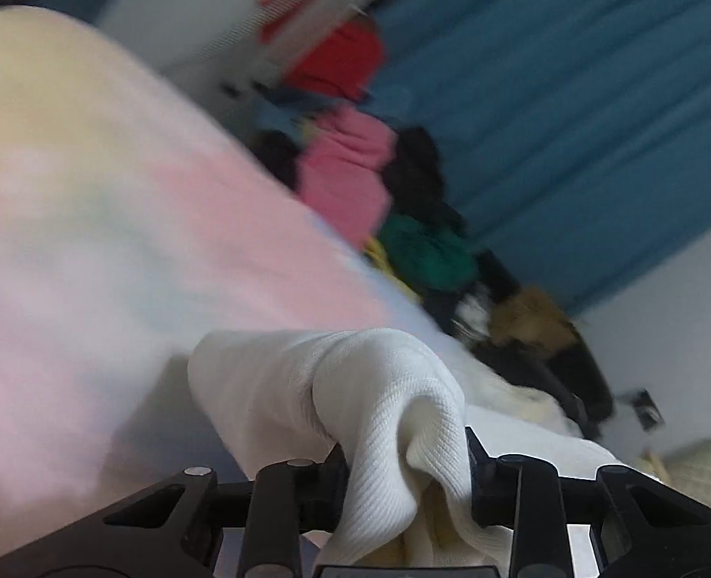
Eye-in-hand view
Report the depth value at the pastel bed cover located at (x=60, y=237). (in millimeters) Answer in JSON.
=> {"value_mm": 329}
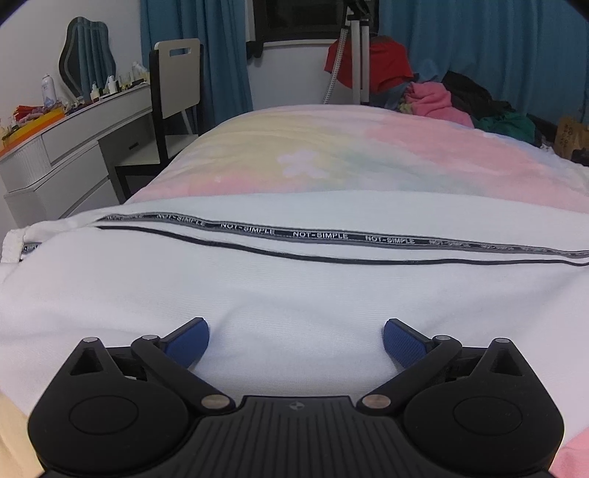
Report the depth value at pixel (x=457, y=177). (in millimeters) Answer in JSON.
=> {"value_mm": 346}
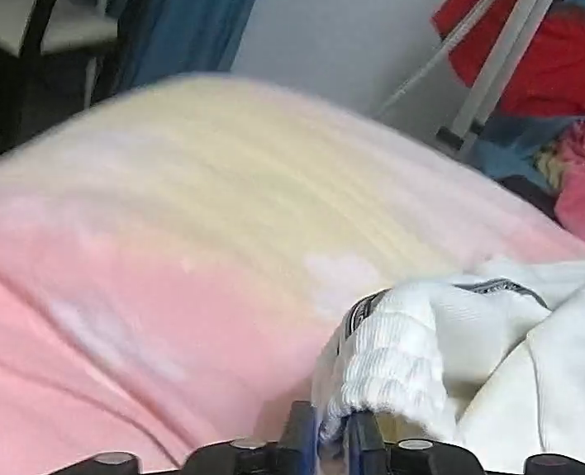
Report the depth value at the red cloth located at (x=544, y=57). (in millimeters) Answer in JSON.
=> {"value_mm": 1251}
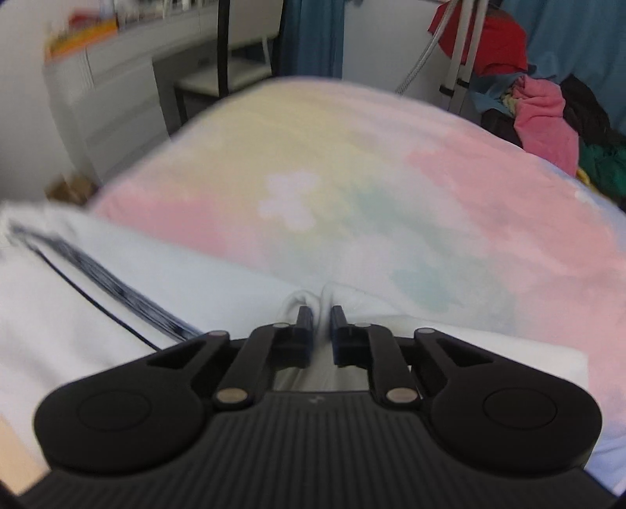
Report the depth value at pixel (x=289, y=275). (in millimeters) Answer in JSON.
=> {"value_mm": 248}
